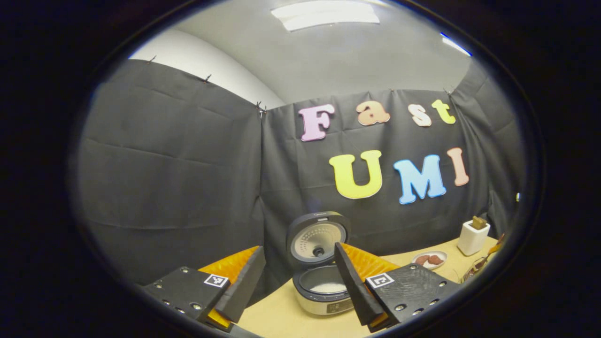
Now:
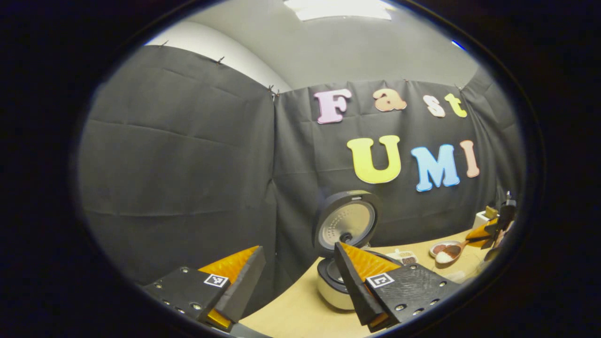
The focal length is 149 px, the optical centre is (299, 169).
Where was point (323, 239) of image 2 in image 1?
[296, 253]
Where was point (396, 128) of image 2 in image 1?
[378, 142]
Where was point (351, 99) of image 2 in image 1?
[335, 115]
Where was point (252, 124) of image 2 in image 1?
[239, 143]
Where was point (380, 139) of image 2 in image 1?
[361, 154]
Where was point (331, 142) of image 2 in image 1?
[314, 159]
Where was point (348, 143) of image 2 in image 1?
[330, 161]
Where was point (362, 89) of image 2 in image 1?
[346, 103]
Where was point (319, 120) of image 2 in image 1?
[303, 138]
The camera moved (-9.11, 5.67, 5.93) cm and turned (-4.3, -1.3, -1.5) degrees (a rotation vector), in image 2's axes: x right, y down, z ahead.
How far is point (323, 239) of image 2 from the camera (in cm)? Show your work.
Same point in image 1: (296, 253)
Lens distortion: too large to triangulate
Depth by eye ≈ 45.0 cm
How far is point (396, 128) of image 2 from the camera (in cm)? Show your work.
Same point in image 1: (378, 142)
Lens distortion: too large to triangulate
Depth by eye ≈ 88.0 cm
